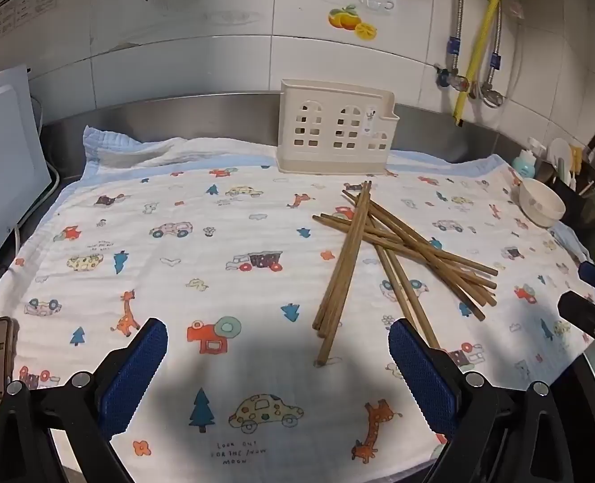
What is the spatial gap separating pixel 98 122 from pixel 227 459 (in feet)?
1.75

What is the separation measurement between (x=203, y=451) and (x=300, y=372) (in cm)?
9.2

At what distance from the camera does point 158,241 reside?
276mm

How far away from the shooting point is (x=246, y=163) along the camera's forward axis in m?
0.44

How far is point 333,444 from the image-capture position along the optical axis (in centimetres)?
14.6

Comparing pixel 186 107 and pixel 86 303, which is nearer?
pixel 86 303

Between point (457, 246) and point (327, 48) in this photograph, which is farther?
point (327, 48)

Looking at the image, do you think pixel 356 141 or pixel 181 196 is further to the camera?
pixel 356 141

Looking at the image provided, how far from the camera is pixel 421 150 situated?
0.57 metres

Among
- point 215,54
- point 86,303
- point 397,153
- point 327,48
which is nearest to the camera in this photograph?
point 86,303

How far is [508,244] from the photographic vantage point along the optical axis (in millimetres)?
349

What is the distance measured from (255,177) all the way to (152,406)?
0.34 meters

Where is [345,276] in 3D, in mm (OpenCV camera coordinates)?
(45, 33, 252)

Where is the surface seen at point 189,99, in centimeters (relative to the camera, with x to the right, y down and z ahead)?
(-17.9, -24.2, 39.7)

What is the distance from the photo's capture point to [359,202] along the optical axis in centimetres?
34.9

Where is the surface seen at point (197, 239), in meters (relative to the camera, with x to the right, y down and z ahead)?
(-0.109, -0.003, 0.288)

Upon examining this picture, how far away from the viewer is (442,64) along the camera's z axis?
0.46 metres

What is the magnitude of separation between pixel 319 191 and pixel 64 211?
388 millimetres

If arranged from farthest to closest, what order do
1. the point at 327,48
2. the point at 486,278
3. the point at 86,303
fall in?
the point at 327,48, the point at 486,278, the point at 86,303

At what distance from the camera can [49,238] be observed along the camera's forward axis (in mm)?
253

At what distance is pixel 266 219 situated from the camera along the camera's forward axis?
0.33 meters

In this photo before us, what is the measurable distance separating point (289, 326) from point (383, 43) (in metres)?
0.53

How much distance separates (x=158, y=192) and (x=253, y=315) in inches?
9.75
